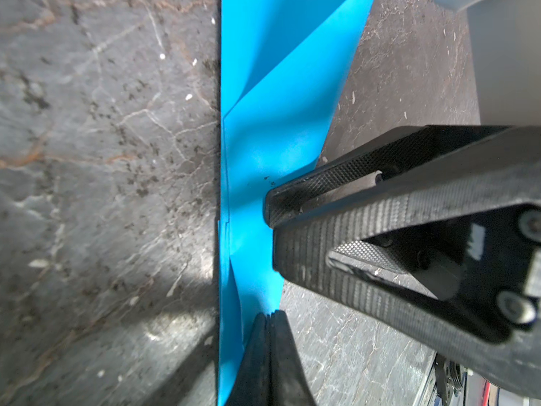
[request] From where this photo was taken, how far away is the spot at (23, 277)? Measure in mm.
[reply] That's 59 millimeters.
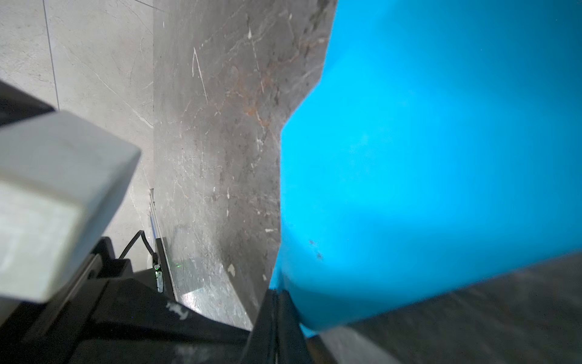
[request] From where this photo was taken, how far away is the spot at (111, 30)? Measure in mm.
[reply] That's 458 millimeters.
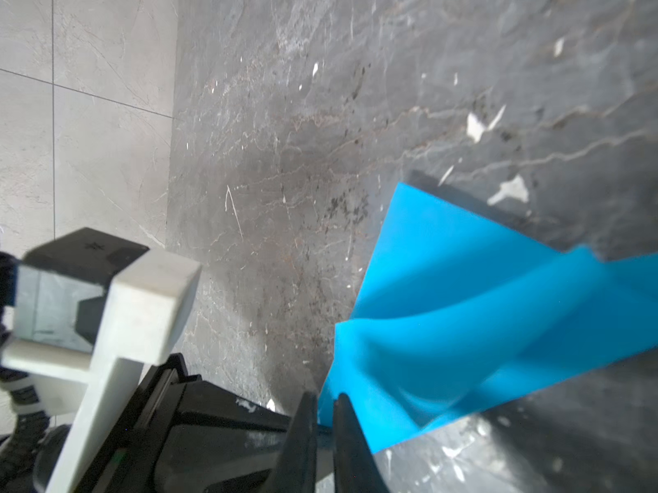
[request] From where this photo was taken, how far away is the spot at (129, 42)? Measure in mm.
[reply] That's 527 millimeters.
